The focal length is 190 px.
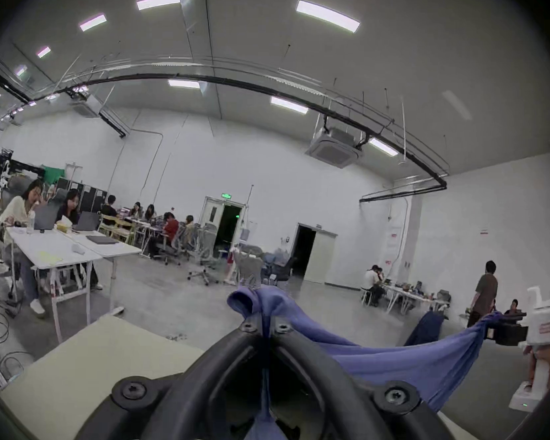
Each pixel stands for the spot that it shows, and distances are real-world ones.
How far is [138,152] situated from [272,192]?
583.6 centimetres

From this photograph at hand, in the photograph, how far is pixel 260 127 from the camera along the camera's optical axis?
706.0 centimetres

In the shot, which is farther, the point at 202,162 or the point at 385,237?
the point at 385,237

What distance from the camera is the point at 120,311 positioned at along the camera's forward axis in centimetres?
137.9

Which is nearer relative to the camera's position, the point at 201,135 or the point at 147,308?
the point at 147,308

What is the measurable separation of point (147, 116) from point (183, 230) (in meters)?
6.409

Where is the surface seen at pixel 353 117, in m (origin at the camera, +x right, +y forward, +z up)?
(2.264, 4.646, 2.977)

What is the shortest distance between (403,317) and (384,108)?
5907 mm

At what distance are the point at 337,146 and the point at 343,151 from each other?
19.3 cm

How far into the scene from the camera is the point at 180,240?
13.369 ft

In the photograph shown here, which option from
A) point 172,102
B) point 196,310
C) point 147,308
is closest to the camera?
point 147,308

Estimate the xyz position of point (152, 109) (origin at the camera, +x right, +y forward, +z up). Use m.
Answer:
(-5.403, 6.386, 5.087)

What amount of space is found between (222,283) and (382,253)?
6.966m

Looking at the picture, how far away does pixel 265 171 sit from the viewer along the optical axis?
6996mm

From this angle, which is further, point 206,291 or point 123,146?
point 123,146

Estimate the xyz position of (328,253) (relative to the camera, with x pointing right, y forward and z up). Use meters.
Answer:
(2.108, 7.168, -1.319)

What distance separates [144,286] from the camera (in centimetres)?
229.3

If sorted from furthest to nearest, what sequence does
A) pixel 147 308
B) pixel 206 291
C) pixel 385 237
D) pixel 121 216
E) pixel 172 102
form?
pixel 385 237 → pixel 172 102 → pixel 121 216 → pixel 206 291 → pixel 147 308

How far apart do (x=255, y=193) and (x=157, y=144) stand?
459.2cm

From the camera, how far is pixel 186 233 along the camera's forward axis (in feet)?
14.458

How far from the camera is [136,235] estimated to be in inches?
157.02

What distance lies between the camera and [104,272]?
6.914 ft

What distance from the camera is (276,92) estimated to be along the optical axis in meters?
2.889
